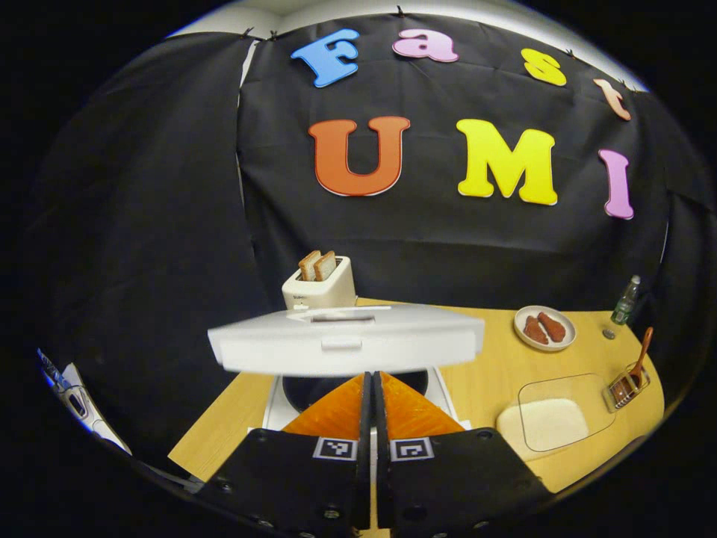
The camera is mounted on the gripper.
(1) what is distance between the spot at pixel (426,409) and the spot at pixel (213,388)
(Unit: inches) A rough figure will do.
Solution: ~36 in
(2) what is distance between the spot at pixel (457,129) and the spot at pixel (267,382)
(Unit: inches) A rough figure will do.
Solution: ~34 in
(3) what is distance between the spot at pixel (348,215) and the spot at pixel (235,382)
(Unit: inches) A rough figure will do.
Solution: ~24 in
(4) I need to know which is nearer the camera, the spot at pixel (267,382) or the spot at pixel (348,215).
Solution: That's the spot at pixel (267,382).
(5) Camera-wise, the spot at pixel (514,333) or the spot at pixel (213,388), which is closer?
Solution: Should be the spot at pixel (514,333).
